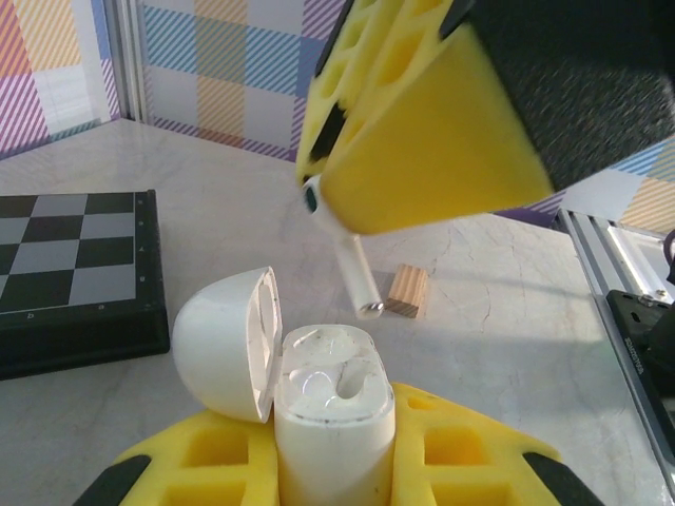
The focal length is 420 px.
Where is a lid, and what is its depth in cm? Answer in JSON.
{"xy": [226, 339], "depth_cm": 6.0}
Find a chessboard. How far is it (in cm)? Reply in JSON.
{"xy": [82, 287], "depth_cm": 28.6}
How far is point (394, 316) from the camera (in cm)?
37.0
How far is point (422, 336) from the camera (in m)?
0.35
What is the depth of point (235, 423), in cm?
6.8
